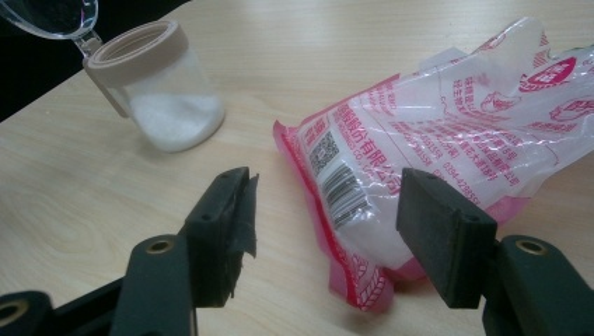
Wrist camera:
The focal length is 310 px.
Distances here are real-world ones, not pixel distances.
point x=296, y=245–point x=303, y=206 distance - 2.9 centimeters
point x=418, y=227 range from camera - 8.7 centimeters
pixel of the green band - not found
the jar at x=166, y=90 distance to camera - 24.5 centimeters
